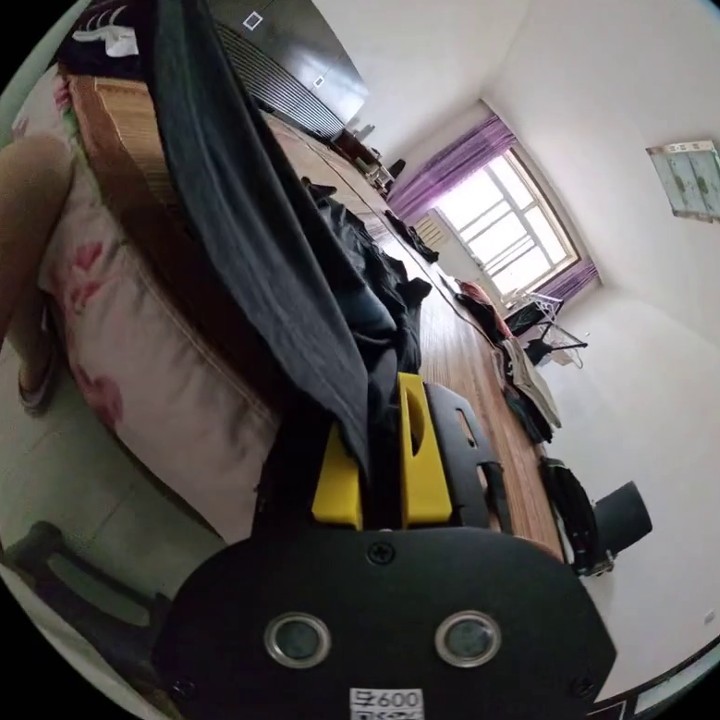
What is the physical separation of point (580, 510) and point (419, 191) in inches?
165.81

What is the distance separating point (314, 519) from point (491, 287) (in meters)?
4.733

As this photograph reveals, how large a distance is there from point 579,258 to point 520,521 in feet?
16.474

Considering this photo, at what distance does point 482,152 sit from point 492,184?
22.57 inches

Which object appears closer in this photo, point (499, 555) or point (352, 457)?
point (499, 555)

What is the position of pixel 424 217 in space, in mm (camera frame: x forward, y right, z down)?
(3720, 1019, -2300)

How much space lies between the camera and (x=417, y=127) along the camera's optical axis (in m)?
2.475

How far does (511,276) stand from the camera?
388.4 centimetres

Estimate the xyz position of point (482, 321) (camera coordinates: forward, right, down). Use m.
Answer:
(1.282, 0.660, -0.206)

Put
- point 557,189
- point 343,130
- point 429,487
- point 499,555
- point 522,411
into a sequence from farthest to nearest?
point 557,189 > point 343,130 > point 522,411 > point 429,487 > point 499,555

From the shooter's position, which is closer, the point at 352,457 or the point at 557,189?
the point at 352,457

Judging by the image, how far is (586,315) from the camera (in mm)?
3169

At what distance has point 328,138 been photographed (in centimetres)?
161.3

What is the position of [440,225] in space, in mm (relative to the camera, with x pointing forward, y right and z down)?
(3745, 1288, -2183)

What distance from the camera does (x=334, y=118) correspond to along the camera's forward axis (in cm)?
142.3

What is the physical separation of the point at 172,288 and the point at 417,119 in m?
3.624

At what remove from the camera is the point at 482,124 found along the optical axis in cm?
265.3

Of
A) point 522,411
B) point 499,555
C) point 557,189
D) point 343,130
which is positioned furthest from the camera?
point 557,189

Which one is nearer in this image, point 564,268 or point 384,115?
point 384,115

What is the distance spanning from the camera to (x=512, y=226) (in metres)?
3.511

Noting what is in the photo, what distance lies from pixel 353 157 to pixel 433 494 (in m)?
2.526

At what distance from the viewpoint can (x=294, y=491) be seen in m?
0.067

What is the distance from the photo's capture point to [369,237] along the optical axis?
65.3 cm
